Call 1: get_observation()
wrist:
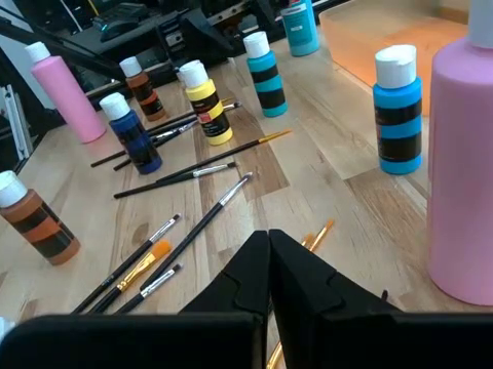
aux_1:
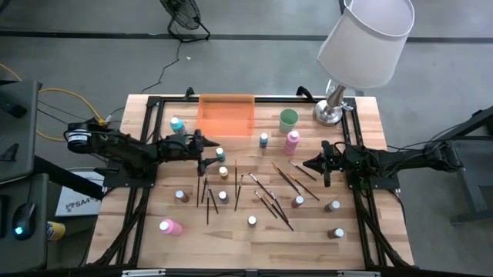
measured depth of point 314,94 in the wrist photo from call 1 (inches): 17.4
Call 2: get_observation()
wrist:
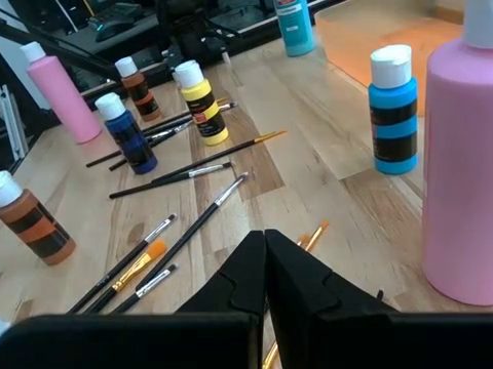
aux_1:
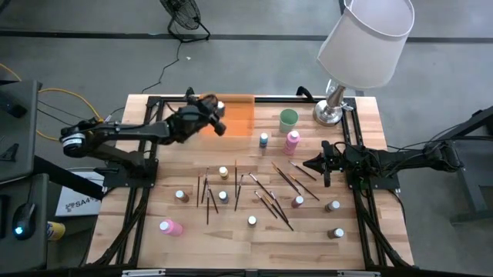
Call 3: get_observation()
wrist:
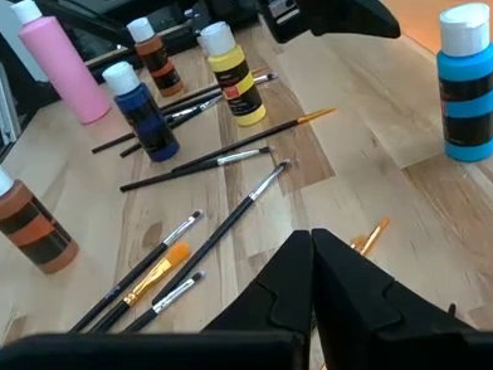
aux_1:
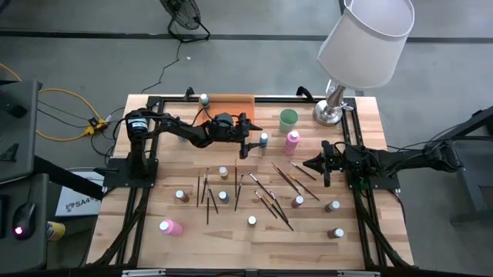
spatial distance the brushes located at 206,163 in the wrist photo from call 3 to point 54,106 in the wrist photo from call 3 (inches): 17.4
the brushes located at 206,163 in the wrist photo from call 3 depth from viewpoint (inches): 15.3
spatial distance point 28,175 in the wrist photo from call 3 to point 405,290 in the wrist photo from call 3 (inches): 21.3
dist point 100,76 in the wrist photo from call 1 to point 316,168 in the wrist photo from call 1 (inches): 25.4
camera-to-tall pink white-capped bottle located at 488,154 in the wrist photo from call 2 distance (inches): 5.2
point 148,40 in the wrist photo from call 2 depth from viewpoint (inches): 38.5
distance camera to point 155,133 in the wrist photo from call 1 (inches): 19.8
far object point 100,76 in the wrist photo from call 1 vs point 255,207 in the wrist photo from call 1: point 100,76 in the wrist photo from call 1
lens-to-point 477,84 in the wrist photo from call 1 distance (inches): 4.7
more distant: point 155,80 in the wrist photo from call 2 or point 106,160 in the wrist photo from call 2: point 155,80 in the wrist photo from call 2
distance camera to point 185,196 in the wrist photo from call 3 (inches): 14.3
